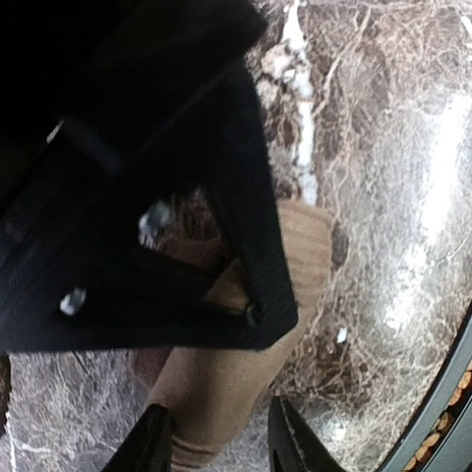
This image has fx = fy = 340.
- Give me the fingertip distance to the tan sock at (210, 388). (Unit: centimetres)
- 1.0 cm
